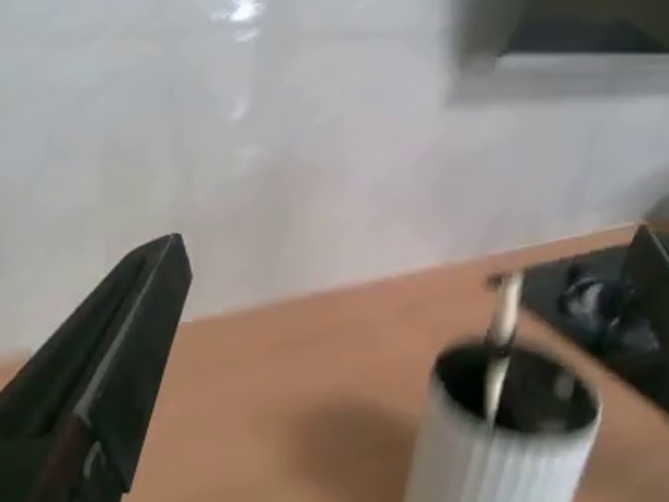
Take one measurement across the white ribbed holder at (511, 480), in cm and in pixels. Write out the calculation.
True size ≈ 13.9 cm
Endpoints: (414, 457), (573, 496)
Size in the image = √((573 − 414)² + (496 − 457)²) = 164 px
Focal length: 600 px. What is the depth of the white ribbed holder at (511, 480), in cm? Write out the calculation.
Distance = focal length × true size ÷ size in the image = 600 × 13.9 ÷ 164 = 50.9 cm
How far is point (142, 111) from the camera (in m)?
0.729
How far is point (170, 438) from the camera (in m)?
0.662
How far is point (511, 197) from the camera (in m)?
1.150
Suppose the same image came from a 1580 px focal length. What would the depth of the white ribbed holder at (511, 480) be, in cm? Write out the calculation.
Distance = focal length × true size ÷ size in the image = 1580 × 13.9 ÷ 164 = 133.9 cm
